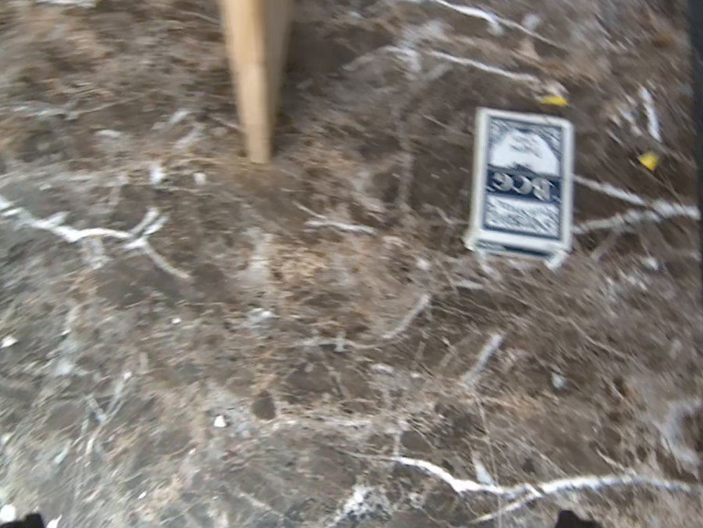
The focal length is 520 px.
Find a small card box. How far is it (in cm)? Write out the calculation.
Location: (519, 185)
Edge pixels: (517, 254), (529, 113)
Size in the image = √((529 − 517)² + (254 − 113)²) = 142 px
Actual size ≈ 9.6 cm
Distance = focal length × actual size / size in the image = 520 × 9.6 / 142 = 35.2 cm
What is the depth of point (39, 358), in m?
0.347
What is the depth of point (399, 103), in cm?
39.4
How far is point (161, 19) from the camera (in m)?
0.409
